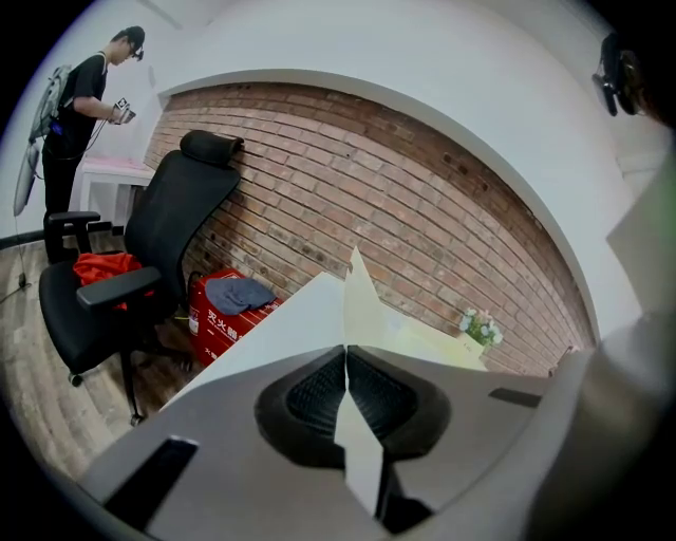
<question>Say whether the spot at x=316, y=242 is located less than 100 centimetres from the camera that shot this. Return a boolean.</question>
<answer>True</answer>
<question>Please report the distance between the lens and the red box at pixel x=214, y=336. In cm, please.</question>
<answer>It's roughly 56.9 centimetres from the lens.</answer>
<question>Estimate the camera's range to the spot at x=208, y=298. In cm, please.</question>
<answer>About 48.8 centimetres from the camera.</answer>
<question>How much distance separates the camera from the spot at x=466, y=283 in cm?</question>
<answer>56.3 centimetres or so.</answer>
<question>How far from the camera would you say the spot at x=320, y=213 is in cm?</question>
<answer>59.3 centimetres.</answer>
